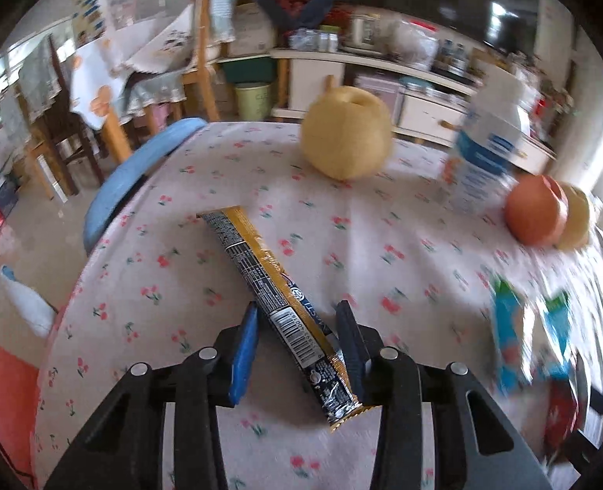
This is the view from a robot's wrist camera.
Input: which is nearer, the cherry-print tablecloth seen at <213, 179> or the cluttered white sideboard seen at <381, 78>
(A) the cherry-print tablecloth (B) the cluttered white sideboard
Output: (A) the cherry-print tablecloth
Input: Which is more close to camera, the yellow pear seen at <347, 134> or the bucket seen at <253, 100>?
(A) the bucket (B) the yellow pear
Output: (B) the yellow pear
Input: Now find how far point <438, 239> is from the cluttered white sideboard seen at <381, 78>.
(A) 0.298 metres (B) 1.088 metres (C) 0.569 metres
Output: (B) 1.088 metres
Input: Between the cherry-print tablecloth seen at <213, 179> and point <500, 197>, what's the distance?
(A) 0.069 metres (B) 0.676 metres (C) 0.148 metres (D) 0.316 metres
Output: (D) 0.316 metres
